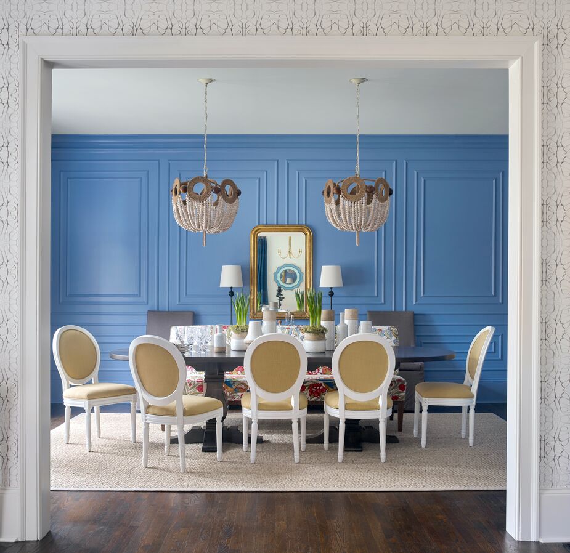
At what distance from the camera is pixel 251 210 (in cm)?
644

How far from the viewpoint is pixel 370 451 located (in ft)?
14.4

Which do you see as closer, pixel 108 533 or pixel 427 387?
pixel 108 533

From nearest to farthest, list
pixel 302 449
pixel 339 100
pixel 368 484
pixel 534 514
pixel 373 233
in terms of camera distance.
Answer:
pixel 534 514 → pixel 368 484 → pixel 302 449 → pixel 339 100 → pixel 373 233

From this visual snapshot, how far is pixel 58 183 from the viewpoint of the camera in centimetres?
645

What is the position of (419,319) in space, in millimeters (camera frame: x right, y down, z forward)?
(1464, 467, 6449)

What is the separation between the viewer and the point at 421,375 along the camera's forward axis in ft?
18.5

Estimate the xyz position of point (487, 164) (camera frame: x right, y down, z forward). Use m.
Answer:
(2.21, -1.22, 6.44)

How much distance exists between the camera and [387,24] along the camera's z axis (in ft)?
9.39

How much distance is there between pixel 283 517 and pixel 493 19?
106 inches

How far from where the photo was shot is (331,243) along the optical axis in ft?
21.1

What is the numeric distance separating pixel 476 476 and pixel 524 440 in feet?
3.39

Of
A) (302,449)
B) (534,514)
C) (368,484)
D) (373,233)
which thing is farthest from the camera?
(373,233)

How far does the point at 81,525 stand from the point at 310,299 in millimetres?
2261

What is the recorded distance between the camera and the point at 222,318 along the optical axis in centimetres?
642

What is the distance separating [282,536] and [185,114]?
4.11 meters

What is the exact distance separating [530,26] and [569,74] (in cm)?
30

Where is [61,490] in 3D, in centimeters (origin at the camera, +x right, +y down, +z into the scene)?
(-131, 126, 348)

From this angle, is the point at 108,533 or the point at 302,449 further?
the point at 302,449

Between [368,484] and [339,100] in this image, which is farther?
[339,100]

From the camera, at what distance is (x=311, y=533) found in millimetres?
2869

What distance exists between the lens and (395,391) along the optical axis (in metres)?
5.11

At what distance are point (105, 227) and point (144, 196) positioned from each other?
0.54m
